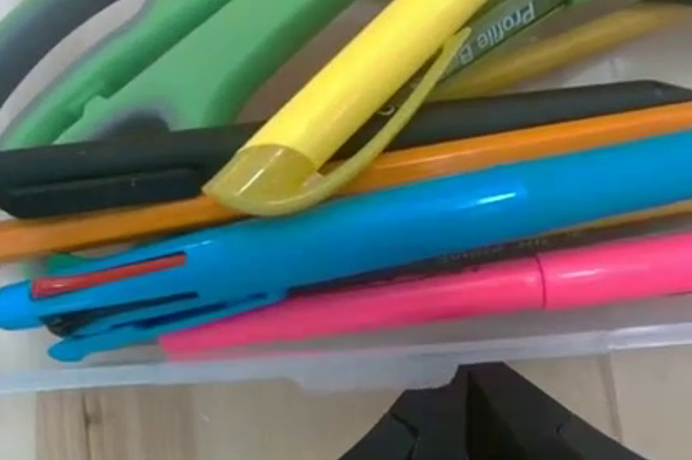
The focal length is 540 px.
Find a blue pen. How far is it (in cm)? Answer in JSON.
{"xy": [216, 272], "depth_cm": 9.0}
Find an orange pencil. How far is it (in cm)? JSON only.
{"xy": [9, 240], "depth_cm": 9.5}
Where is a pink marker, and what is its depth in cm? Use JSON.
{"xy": [679, 263], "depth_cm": 9.7}
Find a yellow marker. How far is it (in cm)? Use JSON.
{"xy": [267, 182], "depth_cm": 8.4}
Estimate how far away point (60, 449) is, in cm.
12.5
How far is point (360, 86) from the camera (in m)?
0.086
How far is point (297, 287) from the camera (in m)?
0.101
